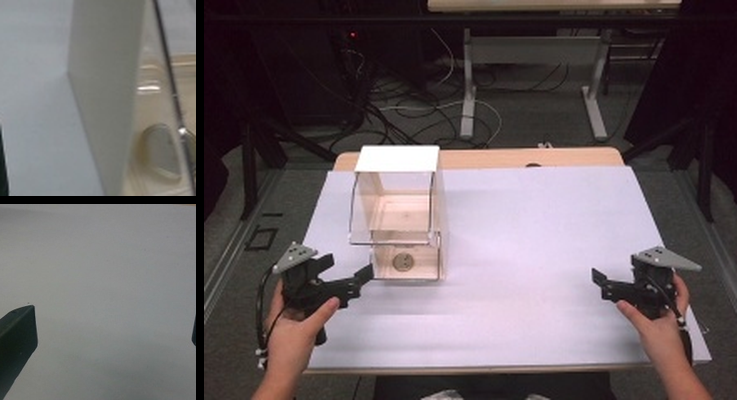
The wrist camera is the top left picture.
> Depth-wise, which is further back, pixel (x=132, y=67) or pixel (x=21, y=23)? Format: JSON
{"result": "pixel (x=21, y=23)"}
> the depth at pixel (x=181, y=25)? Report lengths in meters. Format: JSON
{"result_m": 0.336}
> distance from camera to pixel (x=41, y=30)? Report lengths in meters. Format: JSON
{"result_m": 0.320}
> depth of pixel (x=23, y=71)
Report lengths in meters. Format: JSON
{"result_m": 0.285}
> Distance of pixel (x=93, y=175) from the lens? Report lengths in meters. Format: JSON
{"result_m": 0.229}
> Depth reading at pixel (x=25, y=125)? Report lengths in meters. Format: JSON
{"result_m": 0.252}
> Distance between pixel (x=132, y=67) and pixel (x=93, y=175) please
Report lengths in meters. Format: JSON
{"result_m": 0.090}
